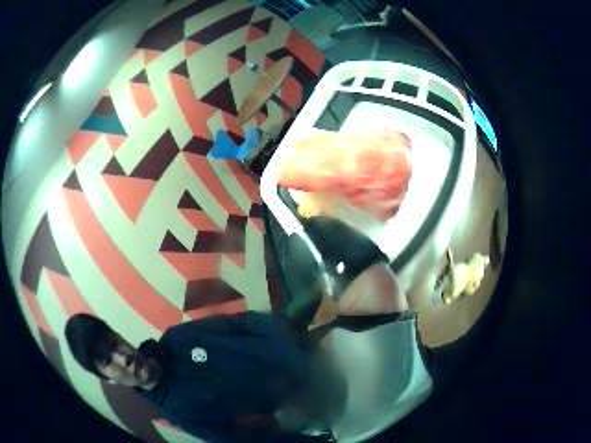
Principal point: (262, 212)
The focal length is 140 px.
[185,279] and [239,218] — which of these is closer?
[185,279]

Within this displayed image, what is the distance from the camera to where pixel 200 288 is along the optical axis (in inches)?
39.16

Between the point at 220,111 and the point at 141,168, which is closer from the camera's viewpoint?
the point at 141,168

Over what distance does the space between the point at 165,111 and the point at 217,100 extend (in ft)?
2.441

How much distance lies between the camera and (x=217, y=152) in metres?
1.530

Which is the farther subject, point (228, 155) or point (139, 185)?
point (228, 155)

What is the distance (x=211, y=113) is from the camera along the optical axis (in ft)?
5.675

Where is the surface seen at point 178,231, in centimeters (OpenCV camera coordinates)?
(-76.1, 18.1, 117.2)

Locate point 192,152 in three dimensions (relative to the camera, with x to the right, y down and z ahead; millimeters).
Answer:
(-918, -792, 1694)

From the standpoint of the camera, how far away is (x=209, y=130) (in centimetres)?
181.9

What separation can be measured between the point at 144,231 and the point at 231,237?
87.2 cm

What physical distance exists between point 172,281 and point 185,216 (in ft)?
2.090

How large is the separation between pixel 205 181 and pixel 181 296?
1.309 m

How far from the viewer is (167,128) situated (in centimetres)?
143.1

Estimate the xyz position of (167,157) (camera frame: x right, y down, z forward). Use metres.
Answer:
(-1.110, -0.632, 1.410)

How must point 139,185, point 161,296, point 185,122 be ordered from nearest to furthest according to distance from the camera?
point 161,296
point 139,185
point 185,122

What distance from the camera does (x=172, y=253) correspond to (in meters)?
1.022

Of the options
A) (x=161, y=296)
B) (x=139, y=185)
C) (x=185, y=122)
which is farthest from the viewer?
(x=185, y=122)

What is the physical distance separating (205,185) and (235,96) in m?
1.459

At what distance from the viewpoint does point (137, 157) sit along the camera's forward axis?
115.1cm

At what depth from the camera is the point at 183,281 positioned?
0.945m

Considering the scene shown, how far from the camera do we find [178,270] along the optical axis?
3.186 ft

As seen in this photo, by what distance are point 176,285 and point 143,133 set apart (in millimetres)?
1685
